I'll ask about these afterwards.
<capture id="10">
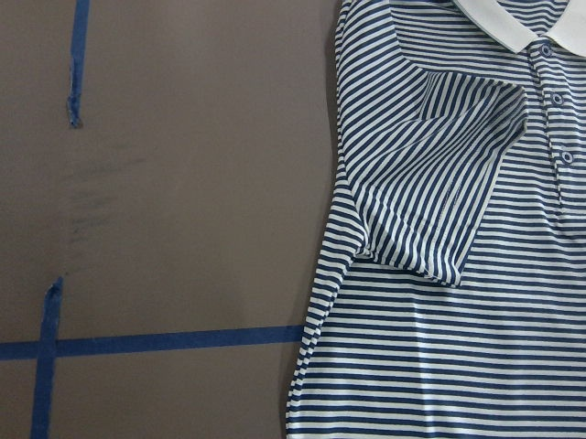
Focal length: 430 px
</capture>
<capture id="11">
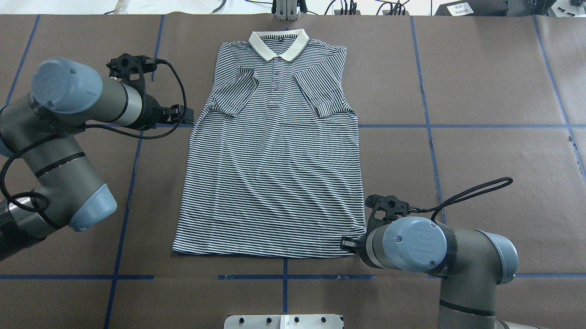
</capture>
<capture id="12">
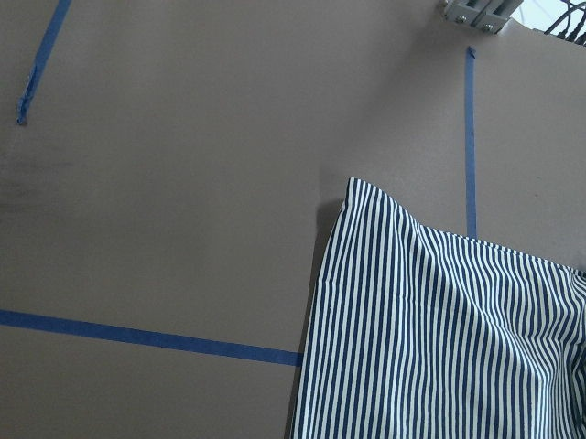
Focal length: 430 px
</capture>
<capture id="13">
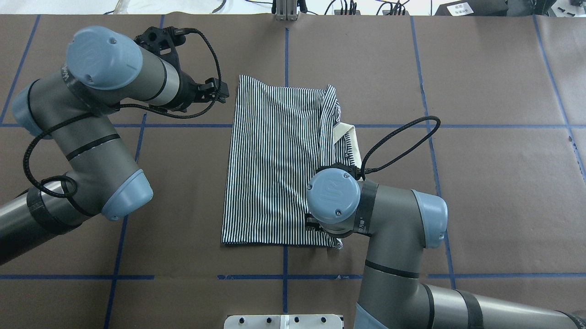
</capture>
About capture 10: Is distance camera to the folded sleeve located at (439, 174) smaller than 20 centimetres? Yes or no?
no
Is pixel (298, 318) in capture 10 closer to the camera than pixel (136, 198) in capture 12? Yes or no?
yes
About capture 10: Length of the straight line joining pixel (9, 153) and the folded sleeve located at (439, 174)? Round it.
approx. 29 centimetres
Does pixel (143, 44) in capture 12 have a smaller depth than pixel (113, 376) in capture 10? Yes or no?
no
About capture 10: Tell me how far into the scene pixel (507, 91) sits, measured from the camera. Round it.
approx. 31 centimetres
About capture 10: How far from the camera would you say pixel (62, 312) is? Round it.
approx. 25 centimetres
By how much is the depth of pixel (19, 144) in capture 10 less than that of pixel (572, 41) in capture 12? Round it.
27 centimetres
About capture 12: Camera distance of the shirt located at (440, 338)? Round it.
approx. 35 centimetres
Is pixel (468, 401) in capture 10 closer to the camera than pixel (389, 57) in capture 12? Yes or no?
yes
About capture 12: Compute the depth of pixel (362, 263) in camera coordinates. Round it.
approx. 36 centimetres
